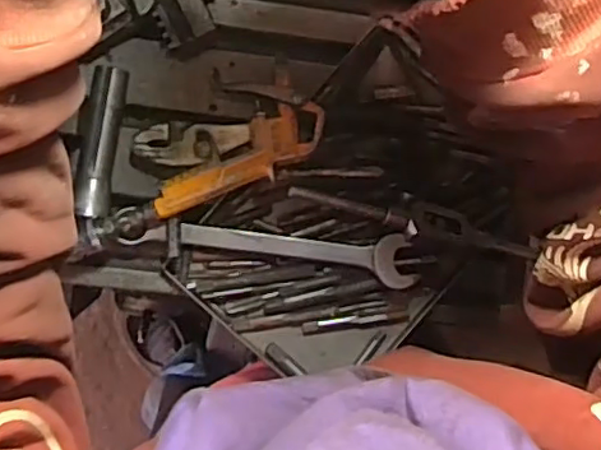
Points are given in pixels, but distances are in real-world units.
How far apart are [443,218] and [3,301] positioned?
304mm

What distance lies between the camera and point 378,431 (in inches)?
11.89

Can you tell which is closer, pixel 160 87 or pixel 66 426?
pixel 66 426

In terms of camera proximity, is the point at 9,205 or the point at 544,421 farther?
the point at 544,421

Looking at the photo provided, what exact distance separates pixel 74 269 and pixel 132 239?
1.92 inches

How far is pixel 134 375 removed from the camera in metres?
1.39

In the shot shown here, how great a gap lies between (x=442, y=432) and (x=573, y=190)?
12.5 cm

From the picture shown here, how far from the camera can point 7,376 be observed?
0.31 meters

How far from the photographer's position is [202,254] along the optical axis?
0.51 metres

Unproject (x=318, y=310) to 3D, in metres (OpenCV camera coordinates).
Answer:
(0.013, 0.061, 0.520)

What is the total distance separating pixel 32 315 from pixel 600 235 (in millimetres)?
258

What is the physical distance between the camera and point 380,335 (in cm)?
52.8

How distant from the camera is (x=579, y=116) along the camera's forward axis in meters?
0.29

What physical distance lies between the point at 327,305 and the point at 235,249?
78mm

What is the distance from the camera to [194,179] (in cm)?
47.7

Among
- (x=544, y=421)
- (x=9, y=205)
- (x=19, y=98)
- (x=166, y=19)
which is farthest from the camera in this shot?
(x=166, y=19)

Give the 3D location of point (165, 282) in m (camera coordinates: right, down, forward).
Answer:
(-0.097, 0.041, 0.519)

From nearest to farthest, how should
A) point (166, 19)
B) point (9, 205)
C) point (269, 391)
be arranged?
1. point (9, 205)
2. point (269, 391)
3. point (166, 19)

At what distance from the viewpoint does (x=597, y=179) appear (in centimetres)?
31.7

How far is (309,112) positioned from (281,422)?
21.0 cm

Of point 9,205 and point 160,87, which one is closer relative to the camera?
point 9,205

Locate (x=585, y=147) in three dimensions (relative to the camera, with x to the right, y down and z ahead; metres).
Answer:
(0.119, -0.033, 0.299)

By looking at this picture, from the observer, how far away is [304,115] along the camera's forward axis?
48.0 centimetres
